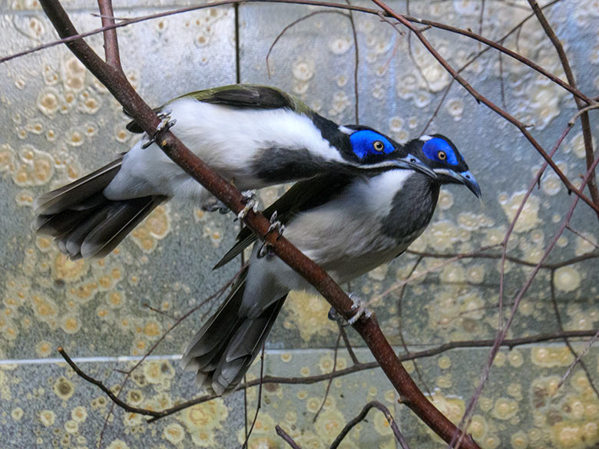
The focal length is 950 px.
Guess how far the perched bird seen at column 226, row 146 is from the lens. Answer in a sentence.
From the lens, the perched bird seen at column 226, row 146 is about 0.678 m away.
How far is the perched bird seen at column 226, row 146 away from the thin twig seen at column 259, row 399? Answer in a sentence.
The perched bird seen at column 226, row 146 and the thin twig seen at column 259, row 399 sit about 0.190 m from each other.
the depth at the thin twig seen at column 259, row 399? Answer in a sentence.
The camera is separated from the thin twig seen at column 259, row 399 by 0.710 m.
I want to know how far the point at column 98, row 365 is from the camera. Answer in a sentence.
The estimated depth of the point at column 98, row 365 from the camera is 0.951 m.
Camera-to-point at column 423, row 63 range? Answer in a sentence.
The point at column 423, row 63 lies at roughly 0.933 m from the camera.
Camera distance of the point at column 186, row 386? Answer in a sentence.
The depth of the point at column 186, row 386 is 0.957 m.
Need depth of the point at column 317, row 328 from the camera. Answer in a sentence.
In this image, the depth of the point at column 317, row 328 is roughly 0.955 m.
